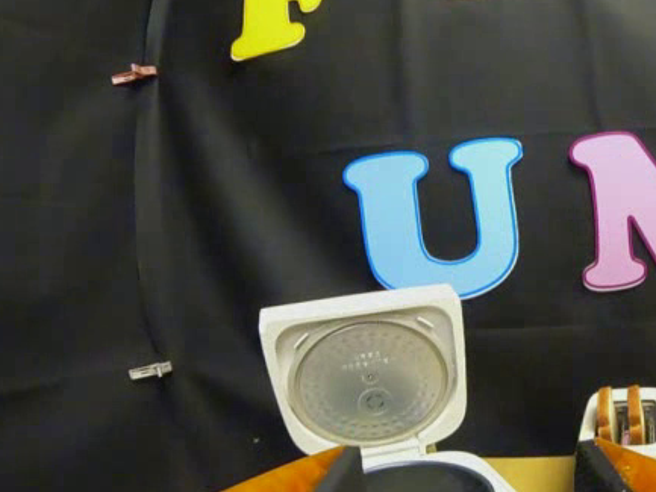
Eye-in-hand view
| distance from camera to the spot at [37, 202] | 845 mm |
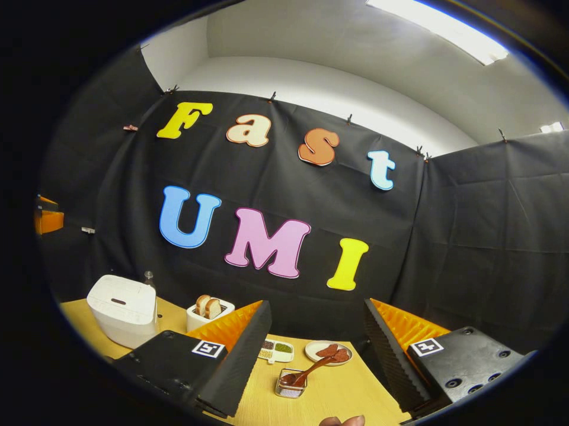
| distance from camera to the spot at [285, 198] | 937 mm |
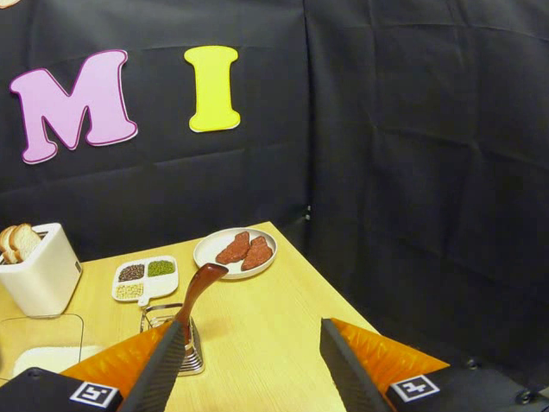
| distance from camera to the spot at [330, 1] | 675 mm |
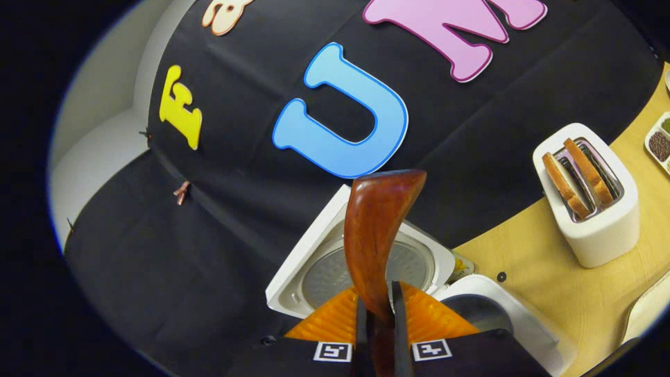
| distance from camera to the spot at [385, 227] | 90 mm |
